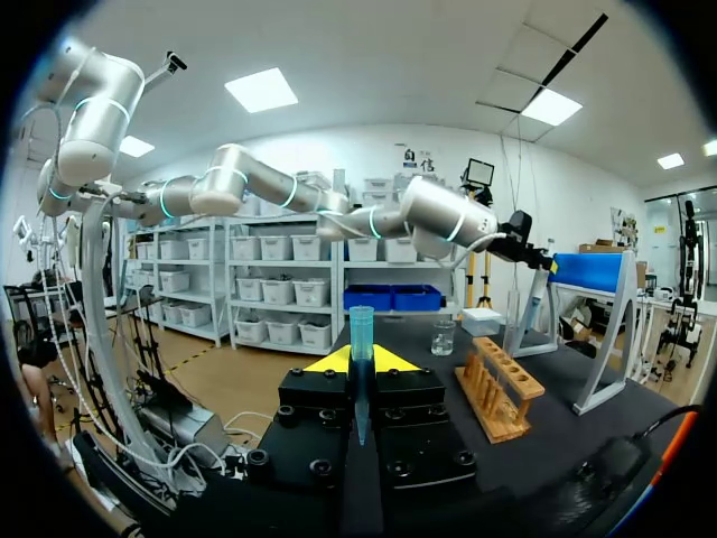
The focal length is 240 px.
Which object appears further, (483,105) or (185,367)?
(483,105)

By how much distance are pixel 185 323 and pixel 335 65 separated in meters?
3.307

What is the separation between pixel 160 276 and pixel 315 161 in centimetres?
254.9

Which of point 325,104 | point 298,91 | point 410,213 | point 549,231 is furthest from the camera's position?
point 549,231

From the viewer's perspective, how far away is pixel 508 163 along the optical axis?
2407 millimetres

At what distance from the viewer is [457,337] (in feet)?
2.246

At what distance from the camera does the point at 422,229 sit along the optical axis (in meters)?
0.446

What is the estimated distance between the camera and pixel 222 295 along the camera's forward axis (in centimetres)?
243.4

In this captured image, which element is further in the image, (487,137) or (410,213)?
(487,137)

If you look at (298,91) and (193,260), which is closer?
(298,91)

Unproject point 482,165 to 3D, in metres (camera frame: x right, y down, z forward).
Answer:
(1.006, -0.812, 1.699)

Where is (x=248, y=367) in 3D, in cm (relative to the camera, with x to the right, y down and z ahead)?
(-105.6, 96.8, 183.3)

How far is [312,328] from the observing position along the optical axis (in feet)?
6.988

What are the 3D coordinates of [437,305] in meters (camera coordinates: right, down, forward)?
(0.643, 0.379, 1.956)

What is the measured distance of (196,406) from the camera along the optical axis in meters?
0.722

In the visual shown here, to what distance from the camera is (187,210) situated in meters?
0.507

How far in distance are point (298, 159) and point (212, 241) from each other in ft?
4.567

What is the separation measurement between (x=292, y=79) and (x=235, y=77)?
0.560 m

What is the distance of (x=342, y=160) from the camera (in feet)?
8.435

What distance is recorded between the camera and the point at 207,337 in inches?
92.67

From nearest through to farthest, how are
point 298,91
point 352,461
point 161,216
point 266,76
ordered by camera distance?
1. point 352,461
2. point 161,216
3. point 266,76
4. point 298,91

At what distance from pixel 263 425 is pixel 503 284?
2.721m

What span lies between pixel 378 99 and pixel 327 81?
576 millimetres
